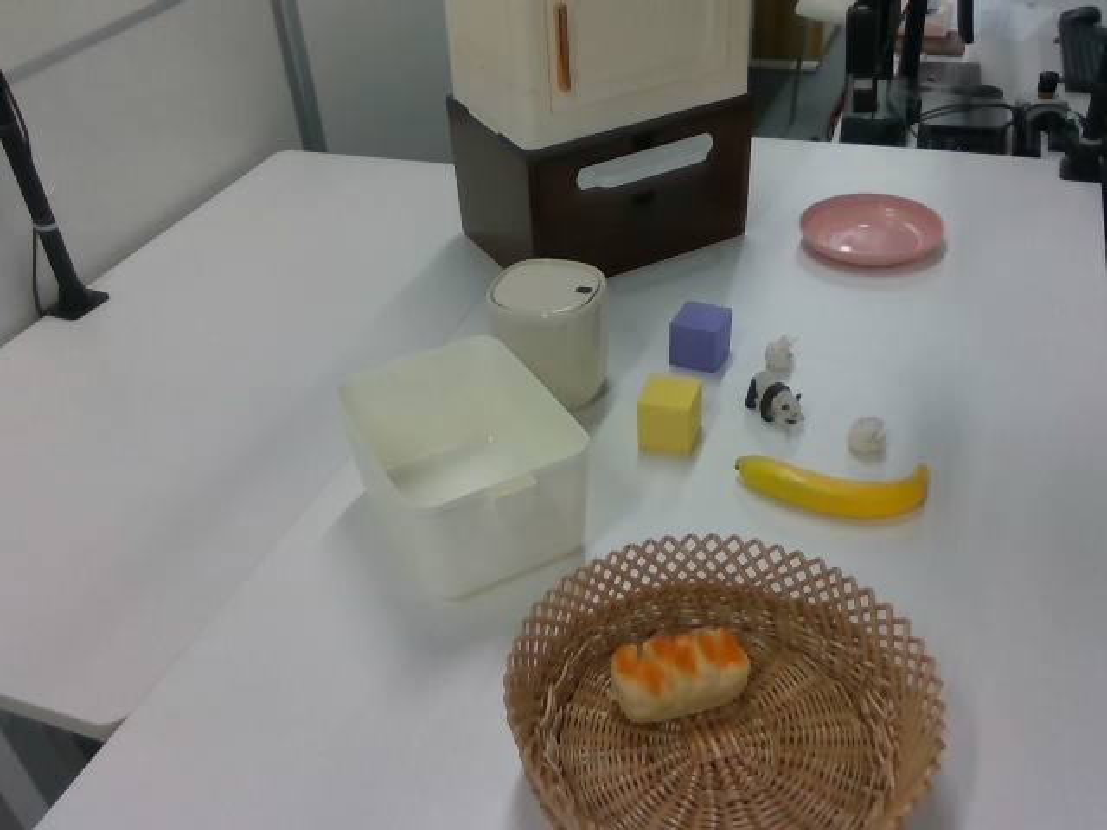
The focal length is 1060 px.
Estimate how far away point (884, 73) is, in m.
1.078
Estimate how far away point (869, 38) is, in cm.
95.3
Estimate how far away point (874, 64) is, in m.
0.965
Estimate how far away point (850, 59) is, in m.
0.969
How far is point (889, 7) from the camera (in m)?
0.979
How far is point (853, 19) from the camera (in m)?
0.951
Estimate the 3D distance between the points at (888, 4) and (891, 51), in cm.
8.9
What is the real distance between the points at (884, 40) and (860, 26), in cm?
4.1
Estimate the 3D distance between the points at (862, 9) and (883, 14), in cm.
4.7
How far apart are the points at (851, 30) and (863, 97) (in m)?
0.070
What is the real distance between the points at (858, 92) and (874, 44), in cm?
5.4
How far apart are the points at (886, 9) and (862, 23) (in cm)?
5.0
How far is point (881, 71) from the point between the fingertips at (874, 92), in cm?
4.4
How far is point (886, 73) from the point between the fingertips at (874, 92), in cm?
4.4
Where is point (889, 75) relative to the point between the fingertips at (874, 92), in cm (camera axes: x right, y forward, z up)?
2.4, 2.6, 2.6
